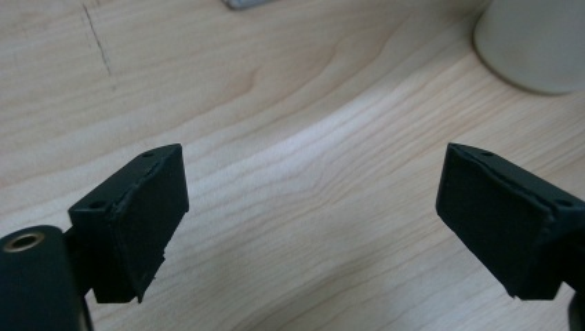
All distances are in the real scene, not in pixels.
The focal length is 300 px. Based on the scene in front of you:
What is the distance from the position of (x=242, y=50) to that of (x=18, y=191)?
12.6 centimetres

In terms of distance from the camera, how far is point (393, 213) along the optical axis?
0.435ft

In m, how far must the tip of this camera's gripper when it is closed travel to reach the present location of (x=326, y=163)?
0.032

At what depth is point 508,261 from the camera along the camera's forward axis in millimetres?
72

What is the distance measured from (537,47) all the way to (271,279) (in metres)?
0.170

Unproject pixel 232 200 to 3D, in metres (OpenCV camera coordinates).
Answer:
(-0.026, 0.015, 0.131)

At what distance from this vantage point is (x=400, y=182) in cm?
14.0

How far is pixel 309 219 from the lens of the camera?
0.129 m

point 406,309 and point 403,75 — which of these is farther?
point 403,75

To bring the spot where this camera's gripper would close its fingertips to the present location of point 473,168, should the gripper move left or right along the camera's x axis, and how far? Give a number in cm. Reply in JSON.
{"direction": "right", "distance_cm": 4.0}

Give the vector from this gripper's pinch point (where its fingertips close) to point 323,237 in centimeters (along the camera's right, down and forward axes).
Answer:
(0.3, 2.8, 1.4)

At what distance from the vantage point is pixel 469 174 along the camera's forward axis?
84 mm

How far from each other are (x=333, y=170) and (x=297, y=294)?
5.7 cm

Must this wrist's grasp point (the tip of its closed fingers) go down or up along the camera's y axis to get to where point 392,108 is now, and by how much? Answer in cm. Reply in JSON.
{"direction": "up", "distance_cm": 3.3}

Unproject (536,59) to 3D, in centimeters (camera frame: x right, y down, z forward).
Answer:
(12.5, -5.5, 15.3)

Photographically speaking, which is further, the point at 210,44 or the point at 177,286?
the point at 210,44

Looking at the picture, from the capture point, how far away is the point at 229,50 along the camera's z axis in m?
0.172

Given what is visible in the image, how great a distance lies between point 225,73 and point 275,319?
4.86 inches

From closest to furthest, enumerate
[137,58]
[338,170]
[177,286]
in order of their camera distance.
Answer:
[177,286] → [338,170] → [137,58]

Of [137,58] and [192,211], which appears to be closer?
[192,211]

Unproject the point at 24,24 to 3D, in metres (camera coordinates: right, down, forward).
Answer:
(-0.154, -0.081, 0.171)

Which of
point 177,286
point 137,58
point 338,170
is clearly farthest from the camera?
point 137,58

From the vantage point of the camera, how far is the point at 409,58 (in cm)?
17.8

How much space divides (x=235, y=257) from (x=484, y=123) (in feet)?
0.475

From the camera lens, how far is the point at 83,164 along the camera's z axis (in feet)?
0.441

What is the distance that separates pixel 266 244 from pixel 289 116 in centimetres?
6.6

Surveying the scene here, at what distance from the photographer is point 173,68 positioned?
0.536 feet
